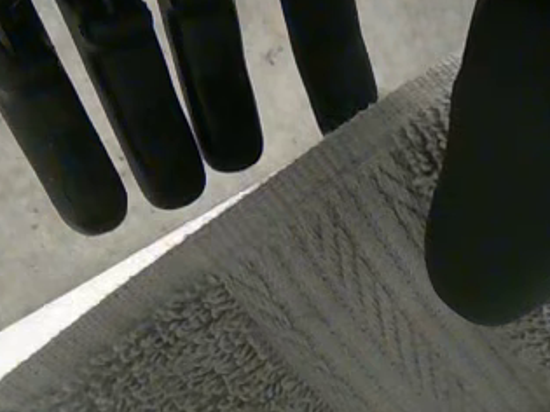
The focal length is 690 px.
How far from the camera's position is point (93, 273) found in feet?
1.788

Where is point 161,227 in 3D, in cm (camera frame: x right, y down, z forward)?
(-9.7, 1.9, 59.3)

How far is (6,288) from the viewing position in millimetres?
498

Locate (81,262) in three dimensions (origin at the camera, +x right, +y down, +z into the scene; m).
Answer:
(-0.152, 0.045, 0.540)

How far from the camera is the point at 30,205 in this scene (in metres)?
0.520

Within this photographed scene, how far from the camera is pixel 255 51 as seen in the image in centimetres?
69.6

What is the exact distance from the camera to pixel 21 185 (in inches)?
20.39

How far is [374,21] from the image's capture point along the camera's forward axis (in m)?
0.830

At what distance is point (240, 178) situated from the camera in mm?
659

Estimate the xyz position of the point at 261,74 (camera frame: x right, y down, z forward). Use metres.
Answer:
(-0.014, -0.131, 0.698)

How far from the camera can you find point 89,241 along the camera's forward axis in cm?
54.7

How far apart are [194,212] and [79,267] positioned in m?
0.121

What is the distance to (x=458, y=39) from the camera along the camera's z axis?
3.126 feet
